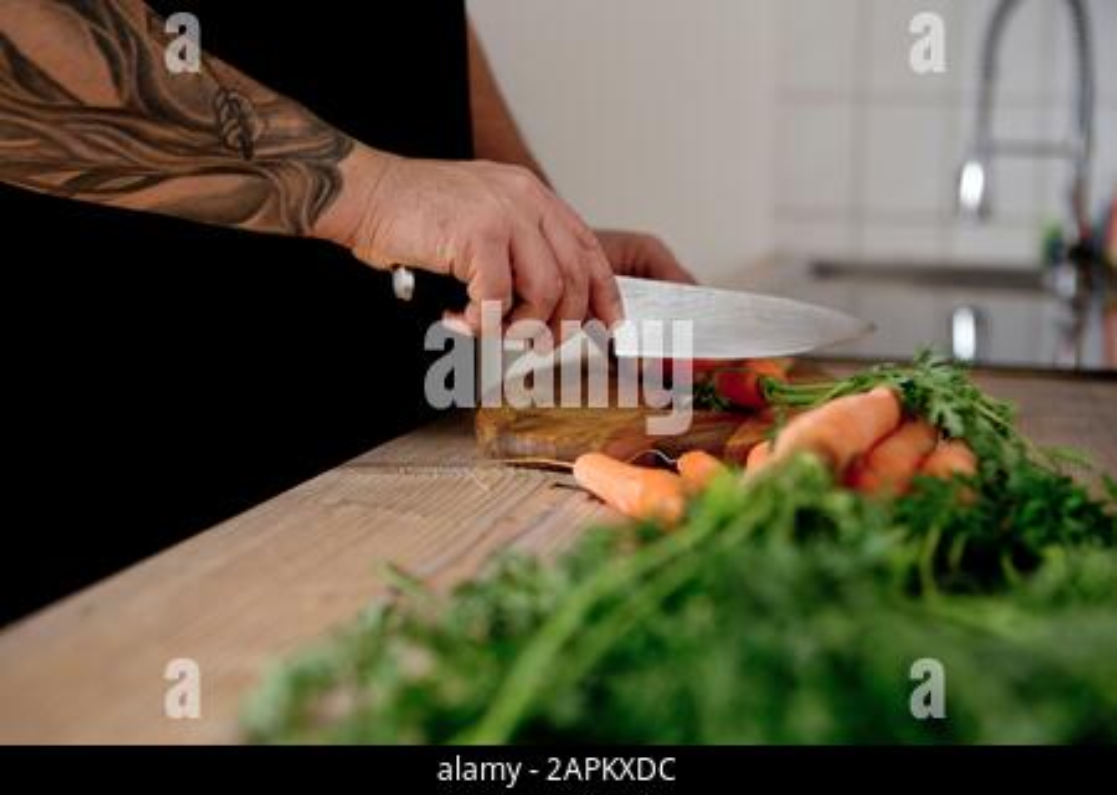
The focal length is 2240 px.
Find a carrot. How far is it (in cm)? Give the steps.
Location: (840, 428)
Edge pixels: (765, 463), (899, 406)
Size in pixels = sqrt((899 - 765)^2 + (463 - 406)^2) = 146 px
True size ≈ 8.2 cm
Depth = focal length * true size / size in pixels = 2240 * 8.2 / 146 = 125.8 cm
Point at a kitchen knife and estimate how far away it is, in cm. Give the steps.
Location: (711, 319)
Edge pixels: (398, 294), (865, 334)
Size in pixels = sqrt((865 - 398)^2 + (334 - 294)^2) = 469 px
True size ≈ 31.6 cm
Depth = focal length * true size / size in pixels = 2240 * 31.6 / 469 = 150.9 cm
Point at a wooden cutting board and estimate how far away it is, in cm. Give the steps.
Location: (619, 431)
Edge pixels: (477, 438), (827, 376)
Size in pixels = sqrt((827 - 477)^2 + (438 - 376)^2) = 355 px
True size ≈ 22.9 cm
Depth = focal length * true size / size in pixels = 2240 * 22.9 / 355 = 144.5 cm
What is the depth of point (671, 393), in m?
1.526
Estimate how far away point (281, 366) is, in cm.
154.3
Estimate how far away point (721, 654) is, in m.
0.924
